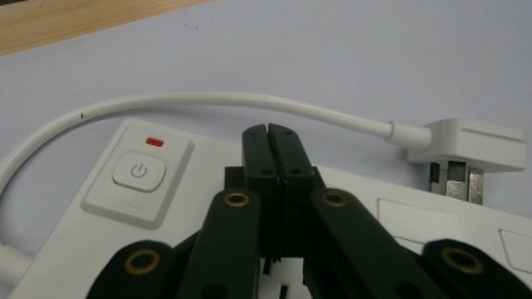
If this photo were rotated 360 degrees, which side would the power button at (140, 169) be on, right or left?

left

Is the right half of the image free of the power strip?

yes

If air were blown at the power button at (140, 169) from the photo's middle outward, which way would the power button at (140, 169) be pushed, left or right?

left

Hit the power strip sideways toward the farthest side edge of the frame. Which way is that, left or right?

right

